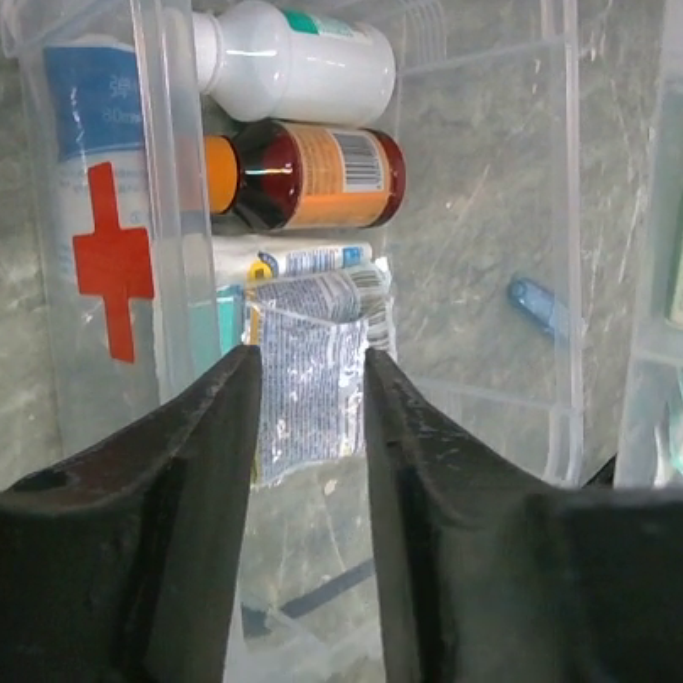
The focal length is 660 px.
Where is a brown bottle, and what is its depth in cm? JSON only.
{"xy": [306, 176], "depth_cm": 25.6}
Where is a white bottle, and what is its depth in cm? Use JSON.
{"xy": [295, 61], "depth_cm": 25.1}
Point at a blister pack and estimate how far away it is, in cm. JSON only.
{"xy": [313, 377], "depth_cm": 26.2}
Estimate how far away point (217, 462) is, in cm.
9.4
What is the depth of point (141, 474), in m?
0.077
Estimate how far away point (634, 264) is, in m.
0.549
